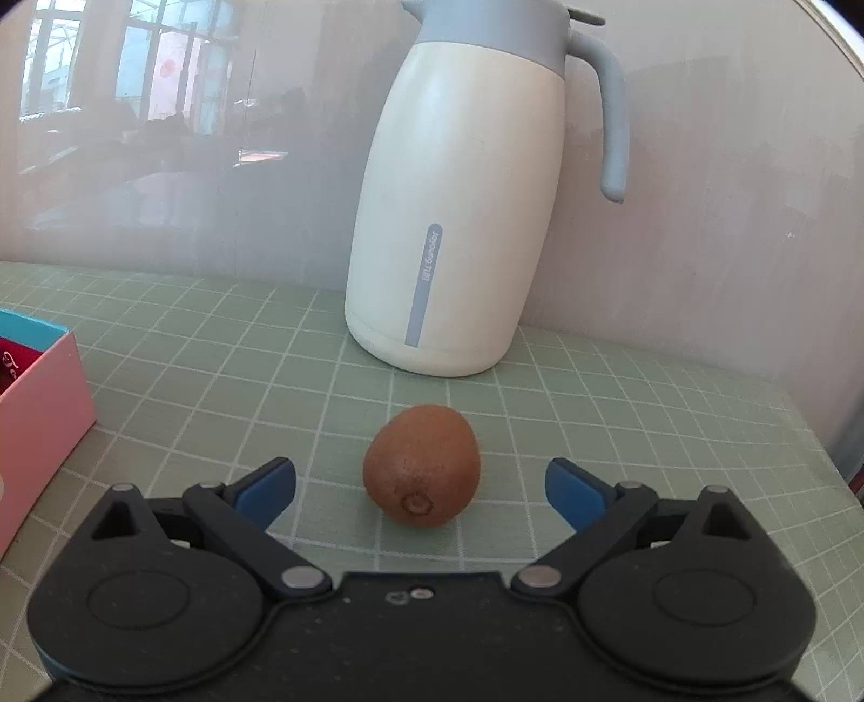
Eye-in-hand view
Measuring in pixels up from the bottom edge of the photo, is the brown kiwi at a greater height than the tall white thermos jug?
1: no 2: yes
1: no
With y pointing up, when moving the mouse from the tall white thermos jug to the brown kiwi, is the vertical offset negative or positive?
1: positive 2: negative
2: negative
